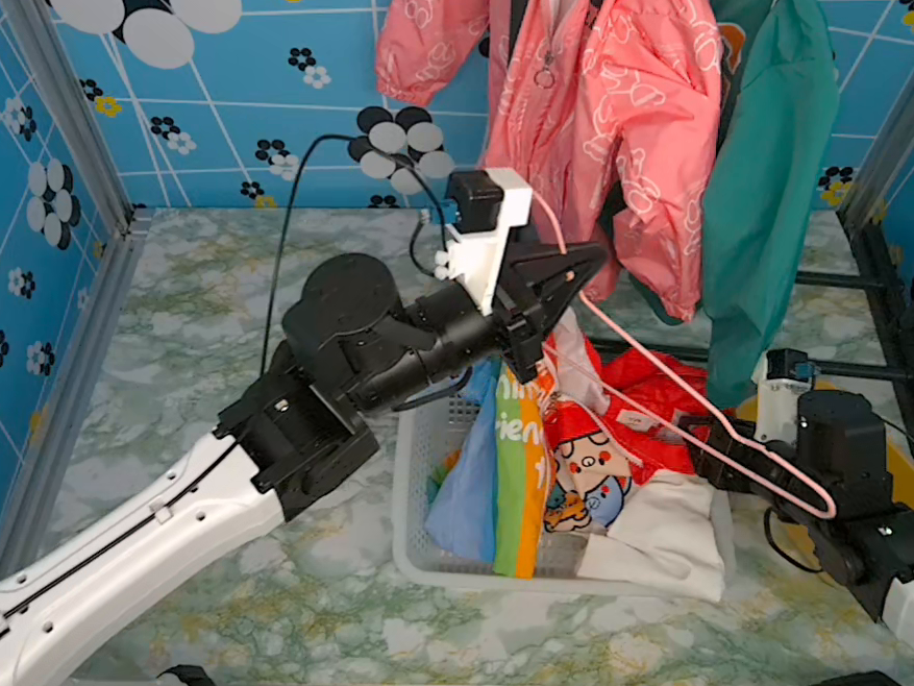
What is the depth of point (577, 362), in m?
0.831
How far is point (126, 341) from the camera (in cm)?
107.9
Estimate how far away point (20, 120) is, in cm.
99.6
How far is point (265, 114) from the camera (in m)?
1.136
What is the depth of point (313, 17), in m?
1.002
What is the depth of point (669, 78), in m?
0.648
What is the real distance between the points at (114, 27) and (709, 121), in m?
0.786
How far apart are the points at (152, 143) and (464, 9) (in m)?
0.541
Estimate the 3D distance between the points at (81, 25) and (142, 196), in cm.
31.3
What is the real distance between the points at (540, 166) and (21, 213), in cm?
67.8
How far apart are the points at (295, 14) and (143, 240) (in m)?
0.446
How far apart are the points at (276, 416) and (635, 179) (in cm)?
36.5
